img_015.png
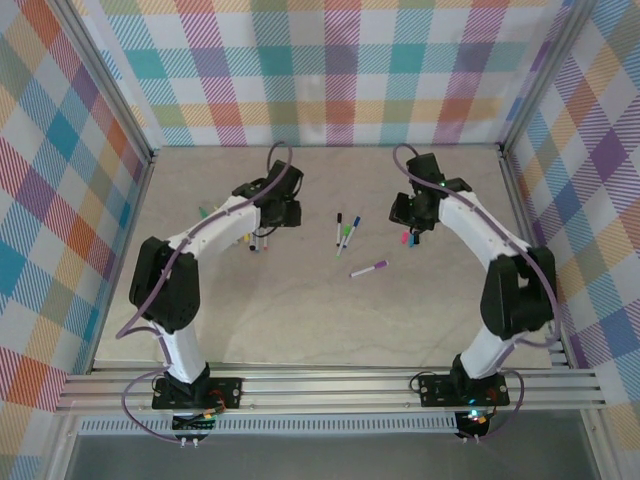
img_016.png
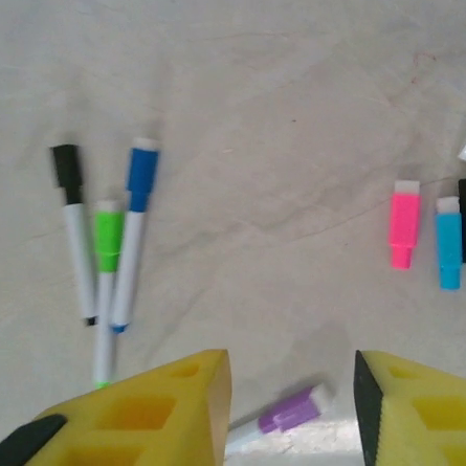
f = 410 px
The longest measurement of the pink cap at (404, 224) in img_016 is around 4 cm.
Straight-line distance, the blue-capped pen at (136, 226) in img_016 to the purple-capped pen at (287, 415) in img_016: 13 cm.
